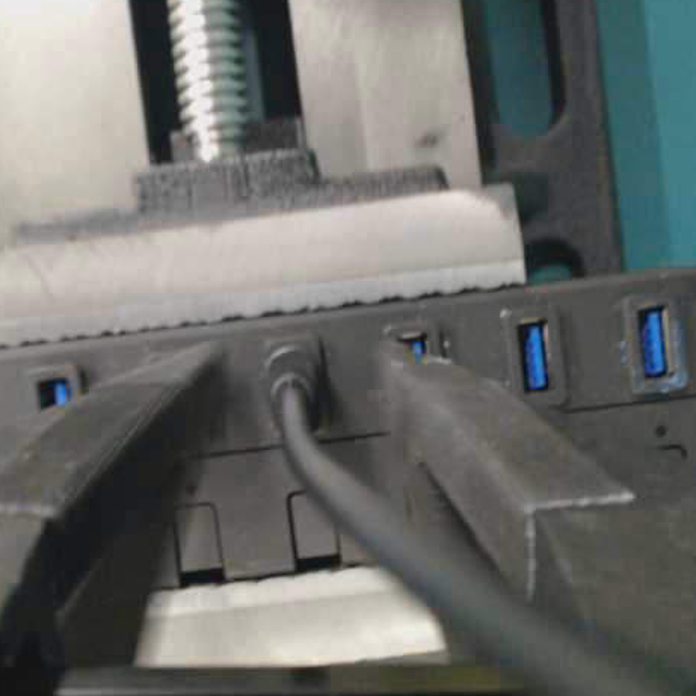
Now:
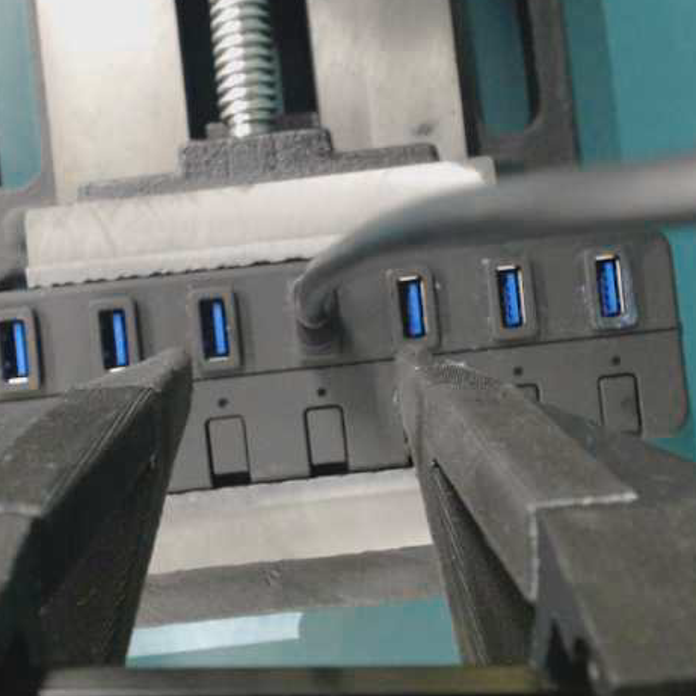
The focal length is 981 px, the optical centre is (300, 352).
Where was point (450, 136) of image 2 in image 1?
[460, 148]
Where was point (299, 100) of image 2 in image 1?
[280, 98]
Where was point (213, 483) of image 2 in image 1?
[181, 582]
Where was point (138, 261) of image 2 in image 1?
[84, 318]
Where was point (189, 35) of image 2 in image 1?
[145, 27]
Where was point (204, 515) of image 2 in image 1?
[171, 620]
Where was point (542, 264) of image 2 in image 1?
[573, 316]
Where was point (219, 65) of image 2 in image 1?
[180, 70]
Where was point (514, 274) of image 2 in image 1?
[538, 328]
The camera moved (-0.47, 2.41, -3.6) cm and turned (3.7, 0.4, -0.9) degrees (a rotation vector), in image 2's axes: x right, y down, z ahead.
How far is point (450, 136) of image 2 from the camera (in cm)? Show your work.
In image 1: (460, 148)
Lens distortion: small
Without the rotation = (460, 148) rotated by (-3.7, -0.4, 0.9) degrees = (454, 216)
Parallax in y = 216 - 136 = 80 px
Pixels from centre = 216 - 352 = -136 px
Depth = (focal length * move down - pixels from centre * move ahead) / parallax = (981 * 2.41 - (-136) * (-3.6)) / 80 = (2364.21 - 489.6) / 80 = 1874.61 / 80 = 23.4 cm
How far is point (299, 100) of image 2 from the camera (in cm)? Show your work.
In image 1: (280, 98)
Lens distortion: small
Without the rotation = (280, 98) rotated by (-3.7, -0.4, 0.9) degrees = (277, 164)
Parallax in y = 164 - 100 = 64 px
Pixels from centre = 164 - 352 = -188 px
Depth = (focal length * move down - pixels from centre * move ahead) / parallax = (981 * 2.41 - (-188) * (-3.6)) / 64 = (2364.21 - 676.8) / 64 = 1687.41 / 64 = 26.4 cm
